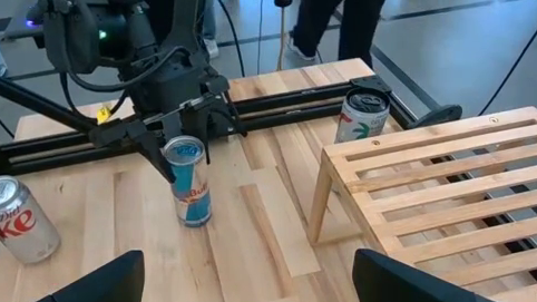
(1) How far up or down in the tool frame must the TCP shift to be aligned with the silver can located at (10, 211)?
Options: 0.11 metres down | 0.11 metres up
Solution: 0.11 metres down
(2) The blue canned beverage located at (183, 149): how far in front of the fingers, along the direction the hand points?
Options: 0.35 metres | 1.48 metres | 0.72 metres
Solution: 0.35 metres
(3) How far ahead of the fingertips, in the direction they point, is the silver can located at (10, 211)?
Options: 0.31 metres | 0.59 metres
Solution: 0.31 metres
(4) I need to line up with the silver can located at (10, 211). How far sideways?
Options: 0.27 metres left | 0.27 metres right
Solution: 0.27 metres left
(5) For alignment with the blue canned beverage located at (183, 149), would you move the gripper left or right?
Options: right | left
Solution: left
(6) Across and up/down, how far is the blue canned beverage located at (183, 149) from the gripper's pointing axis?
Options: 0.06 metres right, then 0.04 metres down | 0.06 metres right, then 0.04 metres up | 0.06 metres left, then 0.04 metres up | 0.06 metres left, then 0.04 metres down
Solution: 0.06 metres left, then 0.04 metres down
